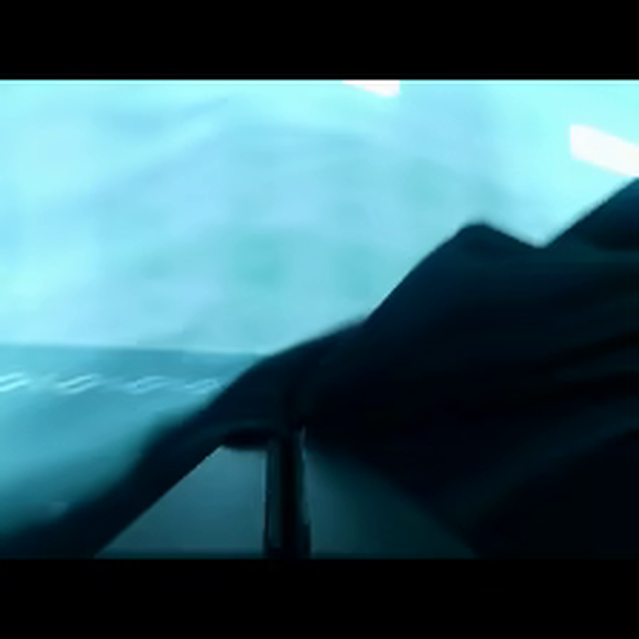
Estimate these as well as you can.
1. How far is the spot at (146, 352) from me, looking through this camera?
0.346 m
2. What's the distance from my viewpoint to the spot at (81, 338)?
0.328 m
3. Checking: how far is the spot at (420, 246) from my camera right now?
0.475 m
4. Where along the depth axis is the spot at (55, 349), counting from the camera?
0.320 m
